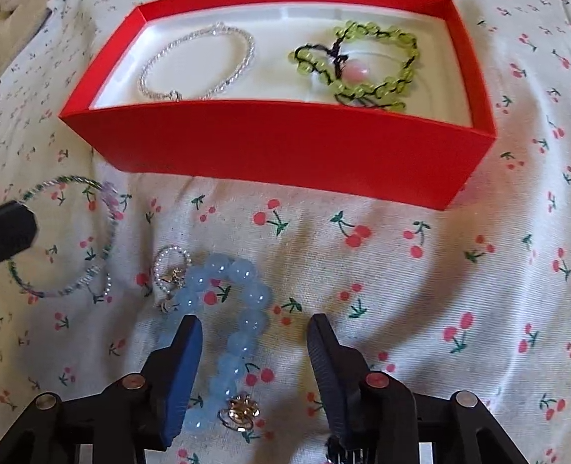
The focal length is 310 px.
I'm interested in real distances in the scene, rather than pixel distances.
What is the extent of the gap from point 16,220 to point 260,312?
109mm

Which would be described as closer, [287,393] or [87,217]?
[287,393]

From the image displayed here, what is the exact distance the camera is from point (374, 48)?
118 mm

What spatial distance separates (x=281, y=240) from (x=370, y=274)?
0.132 ft

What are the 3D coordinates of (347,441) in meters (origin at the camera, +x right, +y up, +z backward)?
(0.017, -0.052, -0.063)

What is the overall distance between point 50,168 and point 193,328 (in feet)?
0.563

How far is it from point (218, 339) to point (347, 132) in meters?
0.098

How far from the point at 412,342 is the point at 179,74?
0.157m

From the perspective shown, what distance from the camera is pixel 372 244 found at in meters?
0.124

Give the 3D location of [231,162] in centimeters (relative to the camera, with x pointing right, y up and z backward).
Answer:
(-2.3, 3.0, -12.8)

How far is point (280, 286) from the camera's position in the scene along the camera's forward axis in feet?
0.416

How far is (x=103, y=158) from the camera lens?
0.510 feet

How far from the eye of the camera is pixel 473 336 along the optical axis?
0.103 meters

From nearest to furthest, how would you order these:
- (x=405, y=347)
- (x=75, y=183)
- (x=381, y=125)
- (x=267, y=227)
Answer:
(x=381, y=125) → (x=405, y=347) → (x=267, y=227) → (x=75, y=183)

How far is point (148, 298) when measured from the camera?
0.444 feet

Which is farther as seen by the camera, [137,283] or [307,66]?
[137,283]

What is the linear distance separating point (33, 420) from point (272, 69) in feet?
0.500

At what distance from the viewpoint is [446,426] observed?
63 millimetres

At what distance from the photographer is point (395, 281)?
4.62 inches

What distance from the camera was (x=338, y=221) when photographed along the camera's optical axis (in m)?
0.130

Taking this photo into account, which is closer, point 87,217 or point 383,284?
point 383,284

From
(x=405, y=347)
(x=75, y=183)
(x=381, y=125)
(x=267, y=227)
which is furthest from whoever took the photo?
(x=75, y=183)

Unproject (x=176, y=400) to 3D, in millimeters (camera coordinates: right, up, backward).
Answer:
(-30, -48, -74)
